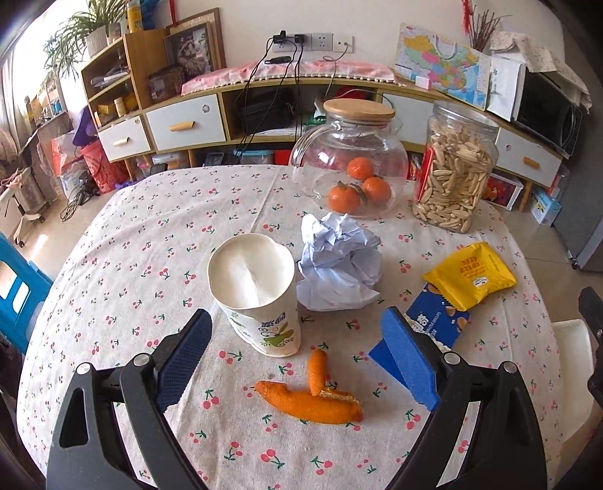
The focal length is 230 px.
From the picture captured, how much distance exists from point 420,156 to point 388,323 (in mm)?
873

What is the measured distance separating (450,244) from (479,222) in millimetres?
91

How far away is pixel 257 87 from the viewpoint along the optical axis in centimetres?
66.8

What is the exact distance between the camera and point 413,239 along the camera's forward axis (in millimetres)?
248

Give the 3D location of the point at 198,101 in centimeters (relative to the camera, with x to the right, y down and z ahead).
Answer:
(-35.9, -54.1, 66.9)

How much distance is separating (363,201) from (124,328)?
306 mm

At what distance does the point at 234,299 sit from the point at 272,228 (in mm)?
154

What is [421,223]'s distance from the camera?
0.266 m

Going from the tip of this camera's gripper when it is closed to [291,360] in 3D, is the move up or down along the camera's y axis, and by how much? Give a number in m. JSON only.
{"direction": "down", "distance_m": 0.054}

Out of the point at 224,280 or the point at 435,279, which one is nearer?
the point at 224,280

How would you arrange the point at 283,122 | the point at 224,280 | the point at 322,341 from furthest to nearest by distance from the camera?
1. the point at 283,122
2. the point at 322,341
3. the point at 224,280

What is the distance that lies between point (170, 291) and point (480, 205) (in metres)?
0.457

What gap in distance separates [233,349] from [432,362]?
0.156 m

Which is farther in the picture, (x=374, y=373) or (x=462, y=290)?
(x=462, y=290)

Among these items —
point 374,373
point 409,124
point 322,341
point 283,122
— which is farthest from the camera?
point 283,122

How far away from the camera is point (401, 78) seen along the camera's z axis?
652 millimetres

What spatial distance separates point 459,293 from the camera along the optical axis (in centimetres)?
17.7

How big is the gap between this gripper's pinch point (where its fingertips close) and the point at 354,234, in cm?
6.4

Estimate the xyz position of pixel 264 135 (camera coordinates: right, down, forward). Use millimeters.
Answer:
(-121, -418, 771)

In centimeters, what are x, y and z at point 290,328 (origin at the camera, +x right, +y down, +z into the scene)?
(-0.5, 5.2, 14.8)

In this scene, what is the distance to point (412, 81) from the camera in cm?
63.8

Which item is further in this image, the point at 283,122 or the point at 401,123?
the point at 283,122

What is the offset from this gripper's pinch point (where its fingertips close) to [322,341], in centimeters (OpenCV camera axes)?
(2.2, 4.1, 5.1)

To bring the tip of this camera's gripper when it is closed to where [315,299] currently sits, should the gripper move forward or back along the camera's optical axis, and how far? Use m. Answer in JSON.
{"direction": "forward", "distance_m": 0.049}

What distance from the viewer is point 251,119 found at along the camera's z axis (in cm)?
74.5

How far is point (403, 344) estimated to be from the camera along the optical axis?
8.3cm

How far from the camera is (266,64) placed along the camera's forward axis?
61.3 centimetres
